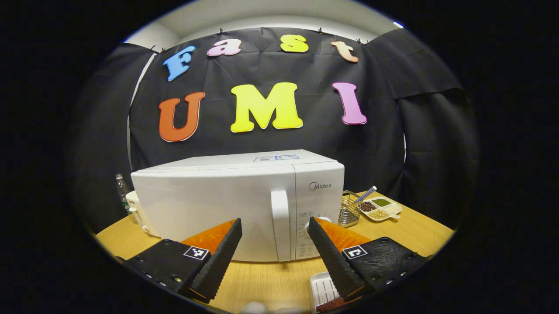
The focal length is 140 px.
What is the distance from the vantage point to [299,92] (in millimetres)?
633

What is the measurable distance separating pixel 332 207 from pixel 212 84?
2.564ft

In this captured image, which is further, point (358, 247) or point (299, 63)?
point (299, 63)

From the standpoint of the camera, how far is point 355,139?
0.639 m

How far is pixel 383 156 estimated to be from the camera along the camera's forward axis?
0.614m

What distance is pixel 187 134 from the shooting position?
0.573 m

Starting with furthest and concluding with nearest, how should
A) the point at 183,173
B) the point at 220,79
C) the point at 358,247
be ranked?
the point at 220,79
the point at 183,173
the point at 358,247

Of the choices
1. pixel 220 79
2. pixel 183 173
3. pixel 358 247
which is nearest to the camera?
pixel 358 247

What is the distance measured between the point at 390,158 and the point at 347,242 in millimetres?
787

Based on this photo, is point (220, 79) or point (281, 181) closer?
point (281, 181)

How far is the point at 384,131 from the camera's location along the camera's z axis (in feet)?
1.956

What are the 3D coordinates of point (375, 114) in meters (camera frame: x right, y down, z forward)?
(0.548, -0.282, 0.608)

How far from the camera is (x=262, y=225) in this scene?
0.179 meters

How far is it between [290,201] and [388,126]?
78.6 centimetres

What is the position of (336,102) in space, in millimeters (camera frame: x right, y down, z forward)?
(303, -334, 627)

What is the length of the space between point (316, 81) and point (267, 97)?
29.1 centimetres

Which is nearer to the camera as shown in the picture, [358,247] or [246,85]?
[358,247]

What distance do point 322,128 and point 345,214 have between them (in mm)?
467

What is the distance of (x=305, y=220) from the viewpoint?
0.182m

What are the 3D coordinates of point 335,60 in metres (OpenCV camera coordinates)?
(0.356, -0.701, 0.606)

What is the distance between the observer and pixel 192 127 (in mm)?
576

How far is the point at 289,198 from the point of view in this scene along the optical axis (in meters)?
0.175

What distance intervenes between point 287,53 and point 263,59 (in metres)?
0.151
